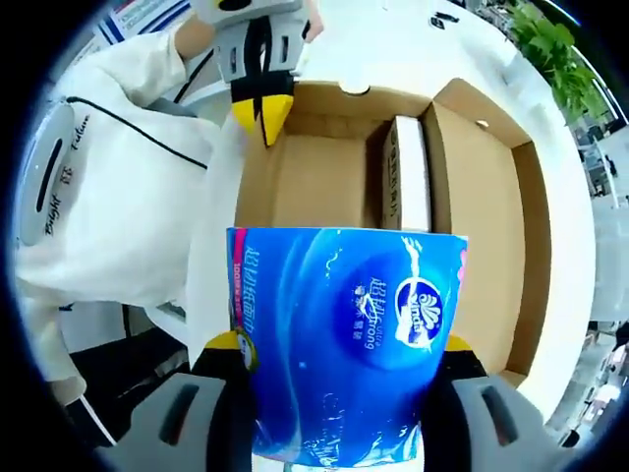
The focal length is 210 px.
Q: camera to the soft blue plastic-wrapped tissue pack seen at <345, 334> distance pls
A: 5.9 cm.
Q: I need to know which is nearer the camera, the spot at pixel <419, 140> or the spot at pixel <460, 186>.
A: The spot at pixel <460, 186>.
Q: How far off is the open brown cardboard shoe box seen at <497, 265> from whoever took this picture?
A: 15.1 cm.
Q: Say how far the open brown cardboard shoe box seen at <497, 265> is from the soft blue plastic-wrapped tissue pack seen at <345, 334>.
A: 18.1 cm.
Q: Find the depth of the spot at pixel <194, 158>.
A: 23.4 cm.
Q: What's the range from the camera to the spot at pixel <441, 284>?
A: 6.2 cm.
Q: what is distance of the spot at pixel <309, 105> to the camera
A: 17.8 cm.
Q: Which sits closer to the camera, the spot at pixel <490, 281> or the spot at pixel <417, 128>, in this frame?
A: The spot at pixel <490, 281>.
